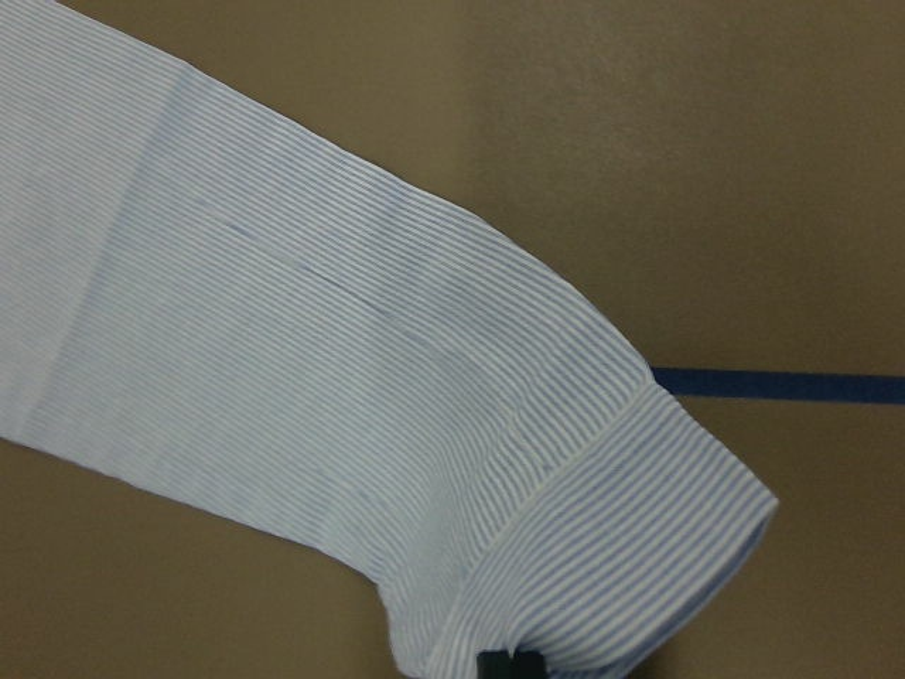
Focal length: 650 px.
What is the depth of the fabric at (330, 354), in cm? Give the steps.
True size ≈ 15.3 cm
Opposite edges: (233, 519), (426, 192)
Size in pixels = √((426 - 233)² + (519 - 192)²) = 380 px
Distance from the camera = focal length × true size / size in pixels = 650 × 15.3 / 380 = 26.2 cm
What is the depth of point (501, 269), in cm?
25.0
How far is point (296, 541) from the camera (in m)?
0.26
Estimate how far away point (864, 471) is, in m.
0.23
